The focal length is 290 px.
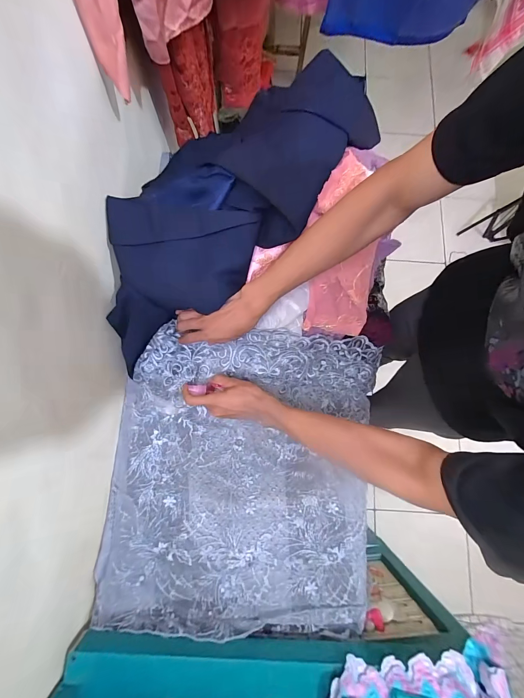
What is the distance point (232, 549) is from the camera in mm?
546

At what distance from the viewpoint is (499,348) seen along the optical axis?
357 millimetres

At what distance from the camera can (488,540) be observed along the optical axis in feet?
0.806

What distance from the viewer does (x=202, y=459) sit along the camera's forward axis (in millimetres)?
570

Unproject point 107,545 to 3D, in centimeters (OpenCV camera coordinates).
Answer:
(-28.7, 36.4, 53.3)

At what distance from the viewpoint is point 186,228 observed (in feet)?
1.558

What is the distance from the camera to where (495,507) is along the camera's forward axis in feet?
0.777

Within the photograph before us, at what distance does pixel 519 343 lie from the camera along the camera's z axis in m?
0.325

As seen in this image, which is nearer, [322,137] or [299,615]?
[322,137]

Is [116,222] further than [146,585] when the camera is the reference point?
No

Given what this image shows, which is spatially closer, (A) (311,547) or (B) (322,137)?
(B) (322,137)

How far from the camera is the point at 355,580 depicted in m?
0.555

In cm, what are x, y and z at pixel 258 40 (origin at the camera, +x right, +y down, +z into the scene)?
(-0.9, -70.6, 64.5)

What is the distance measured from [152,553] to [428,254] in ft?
5.426

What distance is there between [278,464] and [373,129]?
677 mm

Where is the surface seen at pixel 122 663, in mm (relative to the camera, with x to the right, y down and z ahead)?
(-215, 486, 446)

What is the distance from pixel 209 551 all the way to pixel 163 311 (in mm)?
456

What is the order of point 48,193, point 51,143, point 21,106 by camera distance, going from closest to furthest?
point 21,106 → point 51,143 → point 48,193

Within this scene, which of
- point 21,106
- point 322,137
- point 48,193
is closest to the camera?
point 322,137

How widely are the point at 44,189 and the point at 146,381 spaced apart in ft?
1.797

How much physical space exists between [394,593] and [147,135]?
1218 mm

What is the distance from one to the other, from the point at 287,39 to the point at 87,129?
144.8 cm

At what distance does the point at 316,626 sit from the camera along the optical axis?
0.526m
